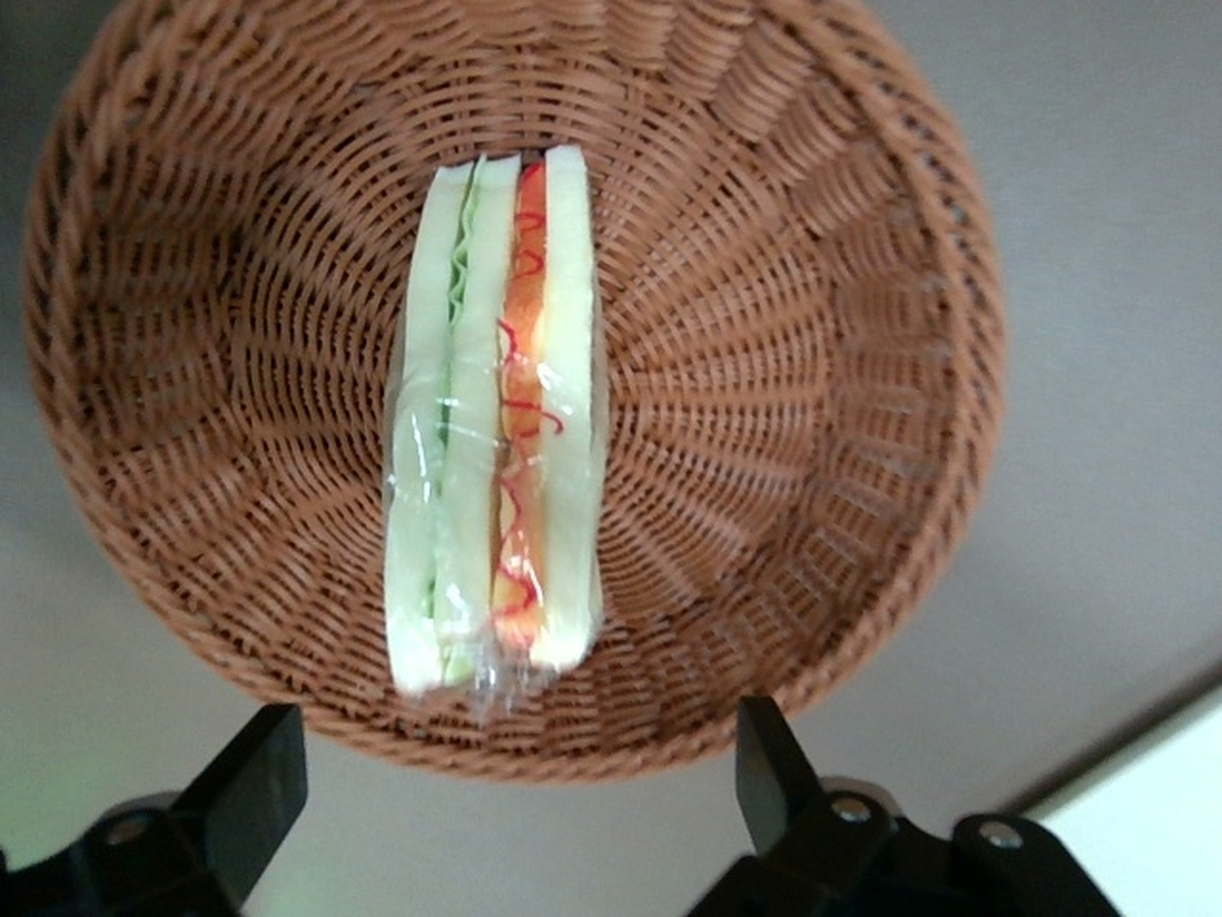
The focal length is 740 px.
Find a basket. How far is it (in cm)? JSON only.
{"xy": [802, 344], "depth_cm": 25.8}
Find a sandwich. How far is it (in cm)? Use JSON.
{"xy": [501, 423], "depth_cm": 18.8}
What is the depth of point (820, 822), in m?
0.104
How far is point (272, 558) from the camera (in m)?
0.280
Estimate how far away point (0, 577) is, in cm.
31.5
